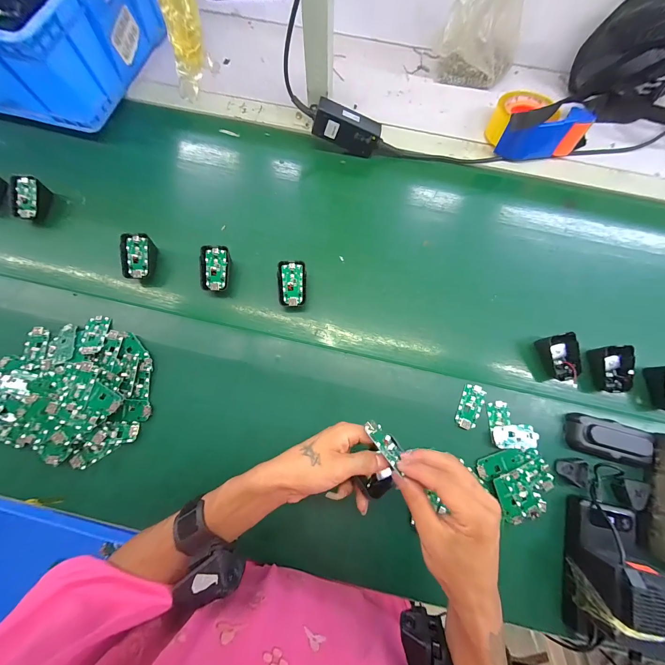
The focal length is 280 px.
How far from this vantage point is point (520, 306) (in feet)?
1.793

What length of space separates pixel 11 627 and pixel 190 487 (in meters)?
0.177

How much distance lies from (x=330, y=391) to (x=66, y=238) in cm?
58.7

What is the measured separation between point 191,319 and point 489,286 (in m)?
0.543

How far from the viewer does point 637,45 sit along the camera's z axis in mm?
531

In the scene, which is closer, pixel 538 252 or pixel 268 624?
pixel 268 624

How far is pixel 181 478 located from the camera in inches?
15.38

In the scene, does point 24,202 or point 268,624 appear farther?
point 24,202

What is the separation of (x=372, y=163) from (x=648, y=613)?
715mm

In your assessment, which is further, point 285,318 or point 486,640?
point 285,318

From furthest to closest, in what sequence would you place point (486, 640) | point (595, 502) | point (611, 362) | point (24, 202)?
1. point (24, 202)
2. point (611, 362)
3. point (595, 502)
4. point (486, 640)

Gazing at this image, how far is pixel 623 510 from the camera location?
14.60 inches

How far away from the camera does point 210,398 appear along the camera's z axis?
40.8 centimetres

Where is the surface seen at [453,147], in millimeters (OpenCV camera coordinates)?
(229, -350, 536)

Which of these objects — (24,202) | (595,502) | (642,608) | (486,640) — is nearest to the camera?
(486,640)

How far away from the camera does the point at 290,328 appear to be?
446 millimetres

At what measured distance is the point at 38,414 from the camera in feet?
1.243

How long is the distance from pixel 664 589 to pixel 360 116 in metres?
0.738

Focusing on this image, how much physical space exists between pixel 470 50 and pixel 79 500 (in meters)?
0.974

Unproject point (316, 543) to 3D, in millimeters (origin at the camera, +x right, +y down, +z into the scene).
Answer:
(-22, 281, 377)

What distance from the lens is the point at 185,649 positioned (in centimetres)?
21.9

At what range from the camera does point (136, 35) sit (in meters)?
0.561

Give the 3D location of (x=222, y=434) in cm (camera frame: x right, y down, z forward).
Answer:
(-15.9, 14.7, 41.0)
